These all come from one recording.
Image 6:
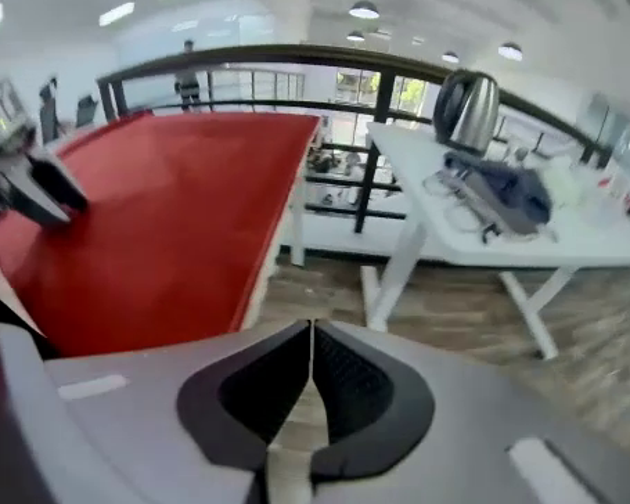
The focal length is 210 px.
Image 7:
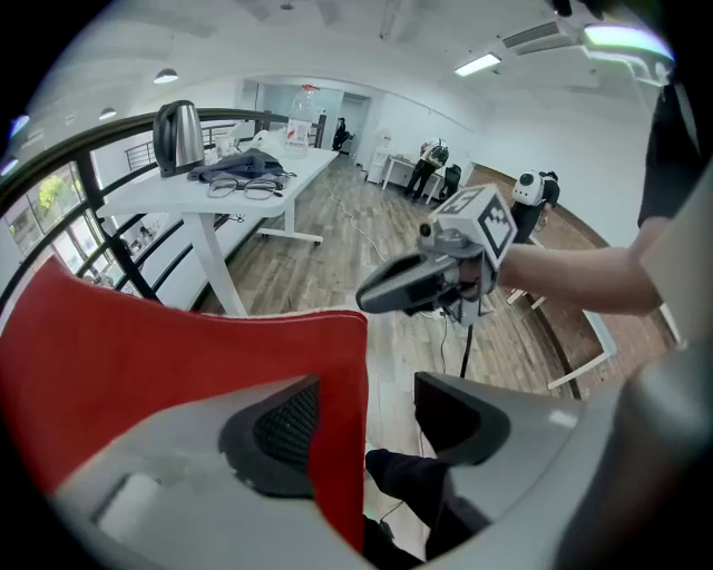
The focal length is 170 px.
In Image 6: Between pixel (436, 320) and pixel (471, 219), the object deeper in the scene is pixel (436, 320).
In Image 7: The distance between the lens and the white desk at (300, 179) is 34.1 cm.
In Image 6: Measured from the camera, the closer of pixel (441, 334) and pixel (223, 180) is pixel (223, 180).
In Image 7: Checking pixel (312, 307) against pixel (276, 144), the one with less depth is pixel (276, 144).
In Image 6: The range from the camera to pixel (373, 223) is 127.1 cm.
